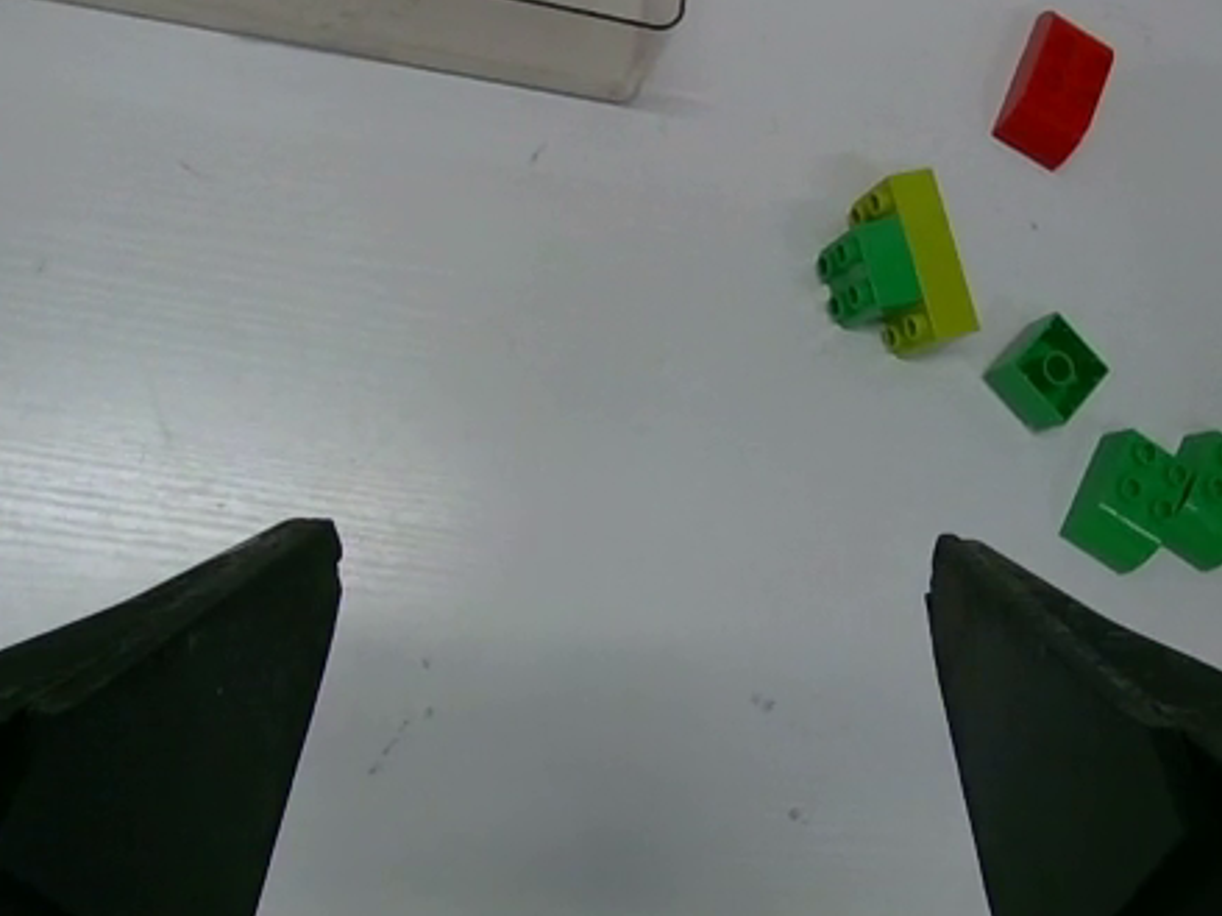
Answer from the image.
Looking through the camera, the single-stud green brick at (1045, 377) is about 41.4 cm away.
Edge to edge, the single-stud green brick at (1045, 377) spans 3.9 cm.
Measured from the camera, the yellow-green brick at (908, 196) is 39.9 cm away.
